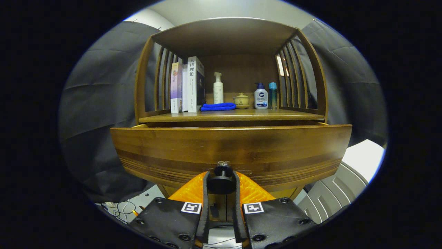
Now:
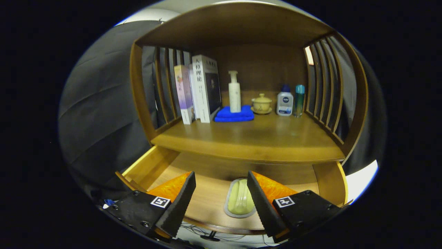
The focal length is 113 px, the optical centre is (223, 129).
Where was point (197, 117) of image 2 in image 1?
[184, 109]
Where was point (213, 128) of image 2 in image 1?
[199, 114]
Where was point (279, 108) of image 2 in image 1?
[256, 102]
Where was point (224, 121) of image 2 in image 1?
[209, 110]
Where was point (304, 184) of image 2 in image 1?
[297, 155]
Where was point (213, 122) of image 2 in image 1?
[199, 111]
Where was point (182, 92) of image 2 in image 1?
[175, 83]
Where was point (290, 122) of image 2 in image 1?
[268, 112]
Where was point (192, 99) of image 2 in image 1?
[182, 92]
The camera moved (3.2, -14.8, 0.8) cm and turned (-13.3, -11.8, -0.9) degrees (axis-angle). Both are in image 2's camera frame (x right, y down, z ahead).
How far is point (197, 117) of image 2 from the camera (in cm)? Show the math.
Same point in image 1: (184, 109)
Lens distortion: too large to triangulate
Depth by eye ≈ 42.8 cm
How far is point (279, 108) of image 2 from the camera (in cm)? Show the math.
Same point in image 1: (256, 102)
Lens distortion: too large to triangulate
Depth by eye ≈ 39.4 cm
